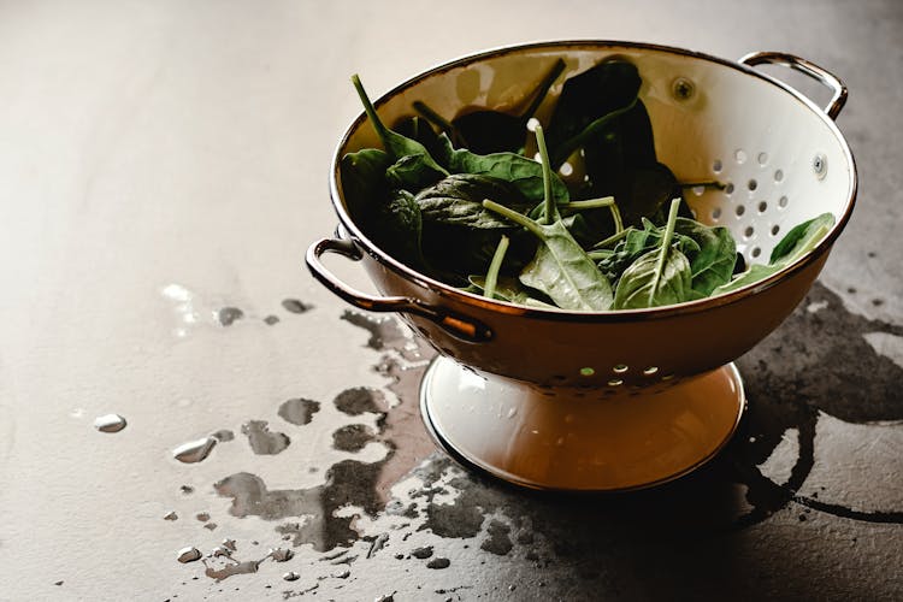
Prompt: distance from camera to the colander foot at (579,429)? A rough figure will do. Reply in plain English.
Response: It's roughly 72 cm from the lens.

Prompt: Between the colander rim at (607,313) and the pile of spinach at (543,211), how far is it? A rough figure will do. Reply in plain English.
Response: 12 cm or so.

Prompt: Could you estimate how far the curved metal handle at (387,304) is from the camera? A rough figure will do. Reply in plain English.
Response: The camera is 64 cm from the curved metal handle at (387,304).

